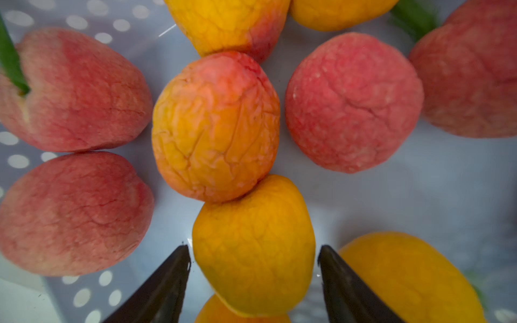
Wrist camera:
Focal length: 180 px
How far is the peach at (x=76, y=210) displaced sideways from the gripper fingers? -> Left: 8.4 cm
